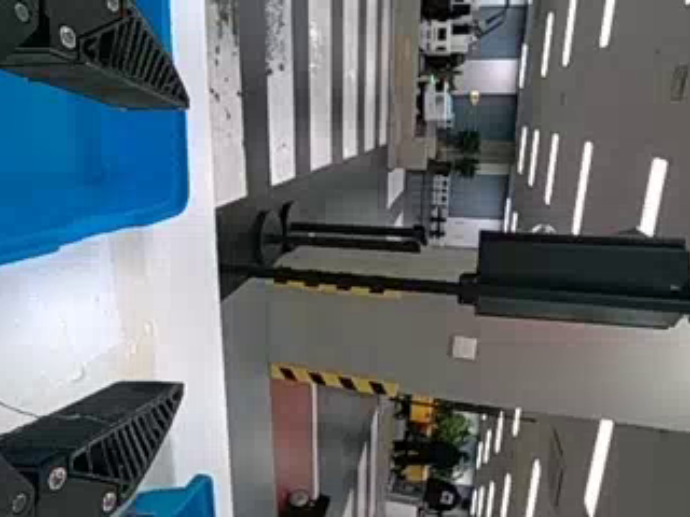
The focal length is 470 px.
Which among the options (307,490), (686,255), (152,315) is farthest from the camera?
(307,490)

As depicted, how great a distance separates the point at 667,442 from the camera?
333.8cm

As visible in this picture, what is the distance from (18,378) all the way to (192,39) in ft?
1.381

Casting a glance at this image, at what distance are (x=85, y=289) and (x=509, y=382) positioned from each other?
8.160 ft

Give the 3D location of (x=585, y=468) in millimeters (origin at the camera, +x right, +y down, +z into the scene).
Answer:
(2528, 2214, 4837)

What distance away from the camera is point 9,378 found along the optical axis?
0.372 metres

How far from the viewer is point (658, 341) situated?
7.464ft

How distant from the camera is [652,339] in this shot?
2.279m

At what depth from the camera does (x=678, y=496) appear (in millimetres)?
3109

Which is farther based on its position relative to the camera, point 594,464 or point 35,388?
point 594,464

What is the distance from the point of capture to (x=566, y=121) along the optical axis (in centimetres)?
699.3

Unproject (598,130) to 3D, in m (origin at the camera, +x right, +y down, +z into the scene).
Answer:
(3.015, -1.530, 5.466)

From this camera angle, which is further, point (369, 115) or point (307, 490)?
point (369, 115)

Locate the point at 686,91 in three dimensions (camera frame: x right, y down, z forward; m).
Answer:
(2.591, -1.270, 3.457)

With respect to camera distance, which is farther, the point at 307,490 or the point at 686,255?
the point at 307,490

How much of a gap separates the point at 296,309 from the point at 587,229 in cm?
427.6

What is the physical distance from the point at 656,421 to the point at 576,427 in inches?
127.32

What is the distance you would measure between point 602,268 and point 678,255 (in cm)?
25.0

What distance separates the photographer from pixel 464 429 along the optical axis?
32.383ft

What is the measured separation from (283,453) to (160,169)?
10.394 ft

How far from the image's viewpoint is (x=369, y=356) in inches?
107.06

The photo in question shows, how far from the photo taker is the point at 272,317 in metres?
2.815

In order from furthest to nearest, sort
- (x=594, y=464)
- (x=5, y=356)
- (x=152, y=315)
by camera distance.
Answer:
1. (x=594, y=464)
2. (x=152, y=315)
3. (x=5, y=356)
